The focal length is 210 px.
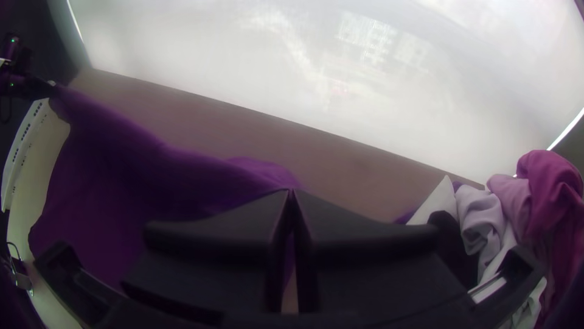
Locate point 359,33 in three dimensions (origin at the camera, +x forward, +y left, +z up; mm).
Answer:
(363, -132, 210)

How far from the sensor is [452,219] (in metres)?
0.166

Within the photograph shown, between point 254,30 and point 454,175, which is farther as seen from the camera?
point 254,30

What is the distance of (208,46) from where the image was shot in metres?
0.463

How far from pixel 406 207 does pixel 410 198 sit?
18 mm

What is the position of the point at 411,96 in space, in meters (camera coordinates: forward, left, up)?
(0.393, -0.257, 0.093)

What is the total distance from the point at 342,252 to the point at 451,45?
0.453 m

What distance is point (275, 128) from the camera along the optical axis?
33.1 cm

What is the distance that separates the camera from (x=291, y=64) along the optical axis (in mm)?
437

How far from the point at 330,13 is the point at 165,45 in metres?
0.470

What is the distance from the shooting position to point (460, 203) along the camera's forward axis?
178mm

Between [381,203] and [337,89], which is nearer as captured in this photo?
[381,203]

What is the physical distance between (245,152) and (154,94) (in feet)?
0.801

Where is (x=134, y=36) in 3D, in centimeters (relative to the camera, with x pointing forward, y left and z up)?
(49.1, 53.9, 35.1)

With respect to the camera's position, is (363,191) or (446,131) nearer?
(363,191)

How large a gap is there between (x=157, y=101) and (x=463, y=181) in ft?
2.020

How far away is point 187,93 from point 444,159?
615mm

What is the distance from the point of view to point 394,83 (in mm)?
393

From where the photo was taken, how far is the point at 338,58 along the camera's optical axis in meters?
0.403

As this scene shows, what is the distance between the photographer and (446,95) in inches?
14.09

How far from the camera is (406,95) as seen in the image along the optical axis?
15.62 inches
